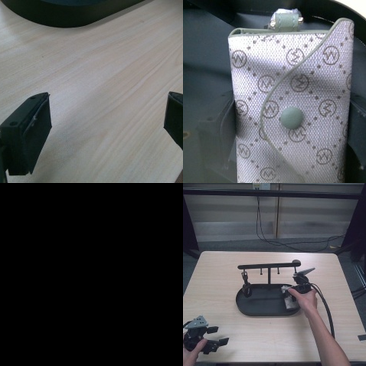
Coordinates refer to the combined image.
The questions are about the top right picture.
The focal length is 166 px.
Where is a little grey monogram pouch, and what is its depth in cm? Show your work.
Position in the image: (291, 103)
Edge pixels: (235, 100), (349, 100)
Size in the image = 349 − 235 = 114 px
Actual size ≈ 5.6 cm
Depth = focal length × actual size ÷ size in the image = 166 × 5.6 ÷ 114 = 8.2 cm
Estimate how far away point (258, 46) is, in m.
0.073
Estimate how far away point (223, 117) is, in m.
0.072
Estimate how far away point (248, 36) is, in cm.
7.3
